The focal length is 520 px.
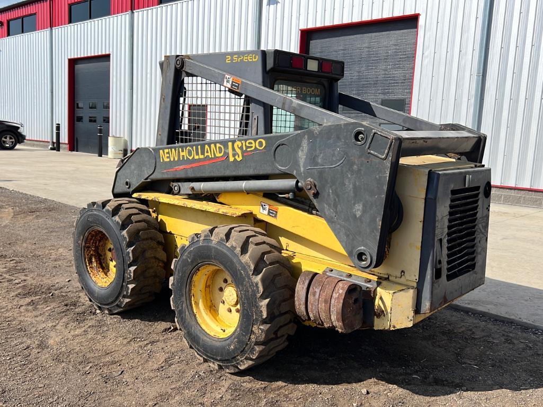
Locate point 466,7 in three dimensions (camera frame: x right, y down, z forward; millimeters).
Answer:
(4181, -4203, 11055)

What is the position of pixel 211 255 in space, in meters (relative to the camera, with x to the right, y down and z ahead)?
(-0.41, 0.35, 3.47)

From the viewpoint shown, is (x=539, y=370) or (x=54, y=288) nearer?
(x=539, y=370)

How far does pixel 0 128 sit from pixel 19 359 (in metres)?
20.4

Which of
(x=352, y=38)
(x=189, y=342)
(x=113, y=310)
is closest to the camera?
(x=189, y=342)

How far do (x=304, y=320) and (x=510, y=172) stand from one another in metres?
9.03

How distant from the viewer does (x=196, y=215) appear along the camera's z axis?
13.7 ft

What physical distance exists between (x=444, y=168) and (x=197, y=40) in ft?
49.3

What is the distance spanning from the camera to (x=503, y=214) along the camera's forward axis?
388 inches

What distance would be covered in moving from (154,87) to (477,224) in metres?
16.7

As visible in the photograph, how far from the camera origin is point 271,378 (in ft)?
11.3

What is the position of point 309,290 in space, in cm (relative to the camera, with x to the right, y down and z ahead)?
(23, 54, 320)

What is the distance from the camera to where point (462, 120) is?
11.4 meters

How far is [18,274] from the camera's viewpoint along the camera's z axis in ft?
18.3

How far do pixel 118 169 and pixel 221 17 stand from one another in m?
12.4

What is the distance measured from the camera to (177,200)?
163 inches

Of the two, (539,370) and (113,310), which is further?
(113,310)

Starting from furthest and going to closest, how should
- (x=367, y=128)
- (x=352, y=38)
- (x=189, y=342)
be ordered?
(x=352, y=38) > (x=189, y=342) > (x=367, y=128)

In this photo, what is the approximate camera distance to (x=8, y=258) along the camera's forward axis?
621cm

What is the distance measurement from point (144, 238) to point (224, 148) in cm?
113

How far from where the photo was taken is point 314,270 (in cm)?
343

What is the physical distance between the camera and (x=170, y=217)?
448cm

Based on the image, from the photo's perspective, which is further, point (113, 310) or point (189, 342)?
point (113, 310)
